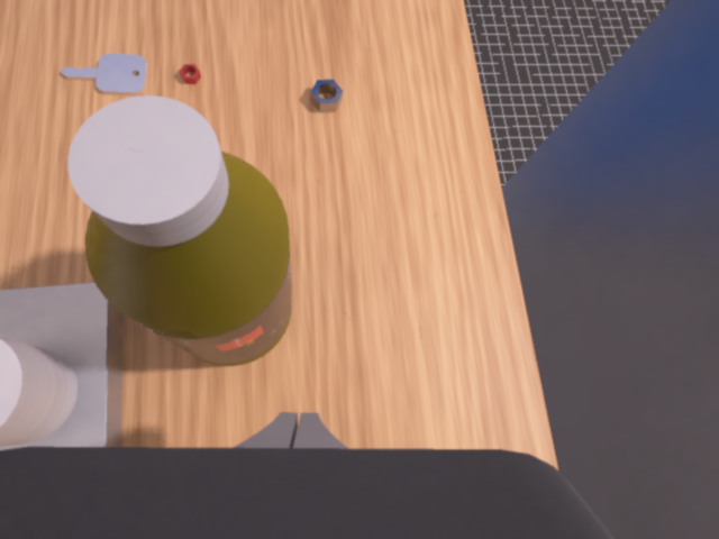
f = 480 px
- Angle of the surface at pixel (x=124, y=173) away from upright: 90°
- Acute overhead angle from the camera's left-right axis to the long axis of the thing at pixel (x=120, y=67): 3°
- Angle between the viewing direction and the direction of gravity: 19°
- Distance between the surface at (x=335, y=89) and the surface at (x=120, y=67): 11.8 centimeters
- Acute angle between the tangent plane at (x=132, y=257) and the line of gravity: 29°
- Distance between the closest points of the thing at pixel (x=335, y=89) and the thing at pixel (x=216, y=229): 9.3 centimeters
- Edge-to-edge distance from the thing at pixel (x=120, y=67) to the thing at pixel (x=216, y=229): 10.3 centimeters
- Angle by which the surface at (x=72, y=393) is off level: 88°
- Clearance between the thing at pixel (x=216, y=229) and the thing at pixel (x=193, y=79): 10.2 centimeters
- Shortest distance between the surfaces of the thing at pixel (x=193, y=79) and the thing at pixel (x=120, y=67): 1.8 centimeters
